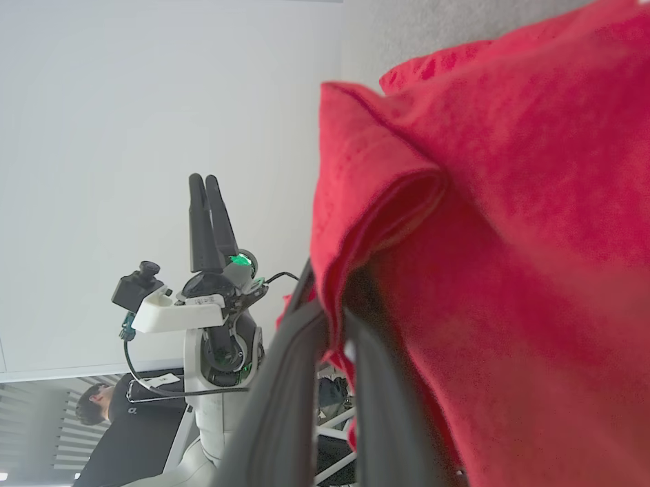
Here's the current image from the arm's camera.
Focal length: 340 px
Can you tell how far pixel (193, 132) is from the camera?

70.6 cm.

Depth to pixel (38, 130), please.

66.7 cm.

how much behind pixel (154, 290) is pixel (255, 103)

39.7 cm.

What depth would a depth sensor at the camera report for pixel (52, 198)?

70.7 cm.

